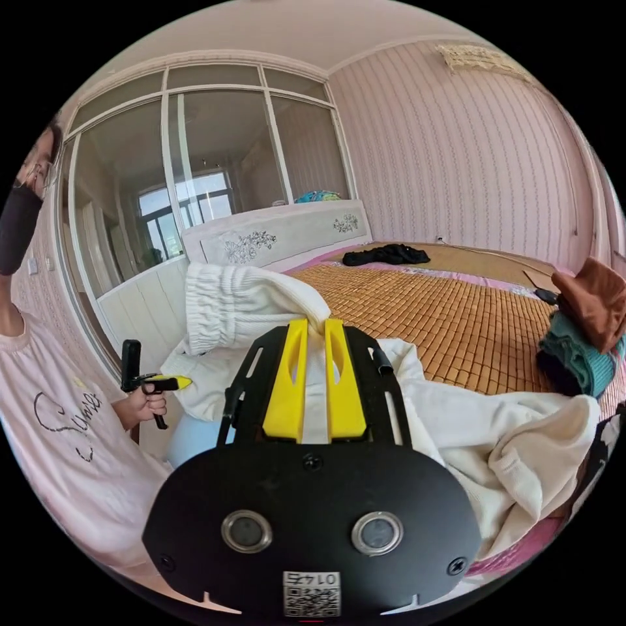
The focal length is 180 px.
Looking through the camera, the woven bamboo mat near (449, 313) is about 0.484 m away.
In this image, the depth of point (408, 267) is roughly 0.953 m.
The depth of point (177, 313) is 1.133 m.
From the lens, the black garment near (387, 255) is about 1.093 m away.
Ranking the white headboard near (280, 233) and point (289, 398) by depth, the farther comes out as the white headboard near (280, 233).
